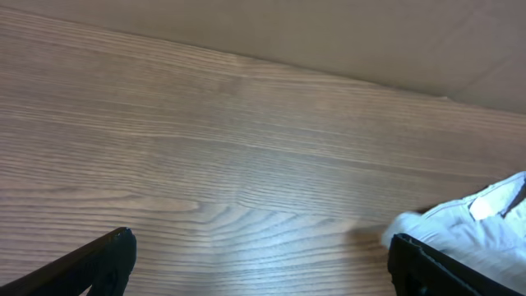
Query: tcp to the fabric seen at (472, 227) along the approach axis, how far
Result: 23.8 centimetres
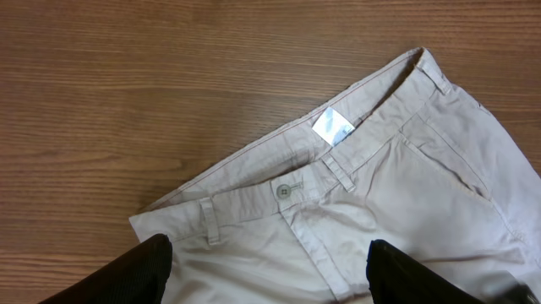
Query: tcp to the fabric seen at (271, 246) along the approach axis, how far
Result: 17.4 centimetres
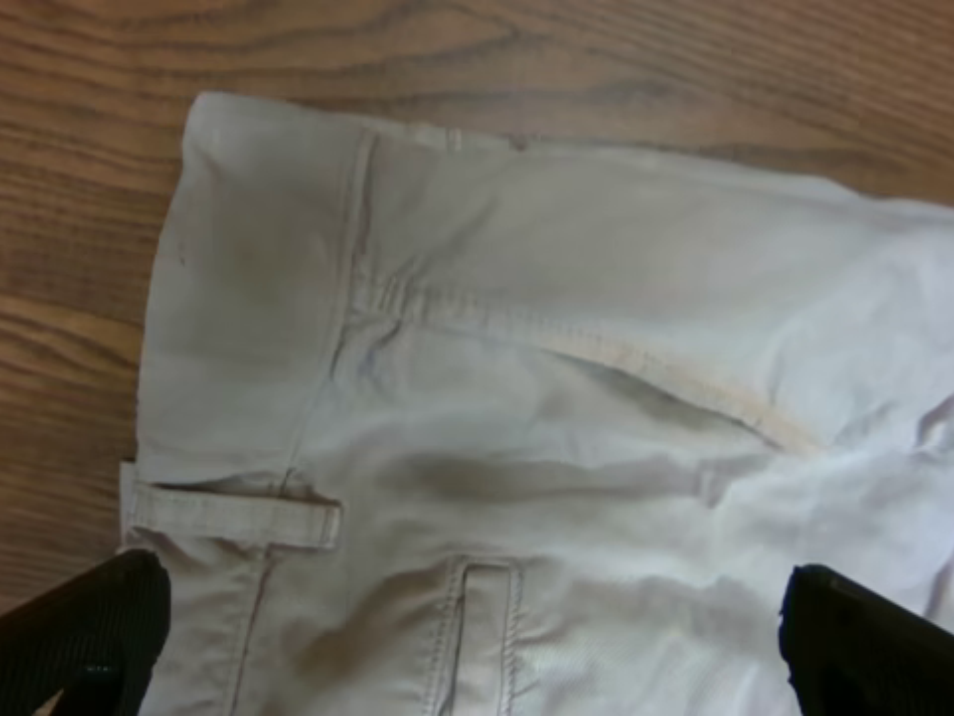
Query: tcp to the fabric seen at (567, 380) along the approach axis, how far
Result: 11.3 centimetres
